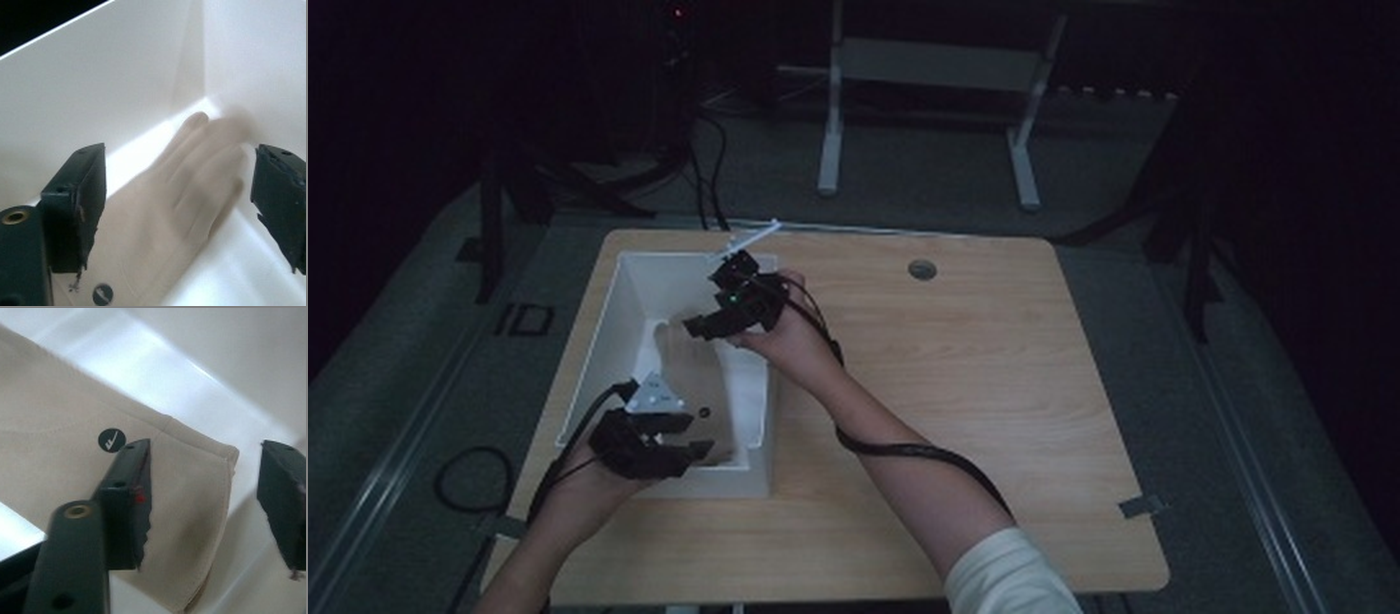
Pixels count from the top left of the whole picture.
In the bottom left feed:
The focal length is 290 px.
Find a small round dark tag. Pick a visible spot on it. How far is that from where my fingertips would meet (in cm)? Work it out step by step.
Where the fingertips would meet: at (204, 473), depth ≈ 11.4 cm
Small round dark tag: at (111, 438), depth ≈ 17.4 cm
Forward = object depth - fingertip depth = 17.4 - 11.4 = 6.0 cm
Right of the fingertips ≈ -5.1 cm
Down from the fingertips ≈ -1.7 cm
Straight-line distance = √(forward² + right² + down²) = √(6.0² + (-5.1)² + (-1.7)²) = 8.1 cm
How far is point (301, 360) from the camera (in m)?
0.150
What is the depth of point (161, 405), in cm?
19.4
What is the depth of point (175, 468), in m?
0.172
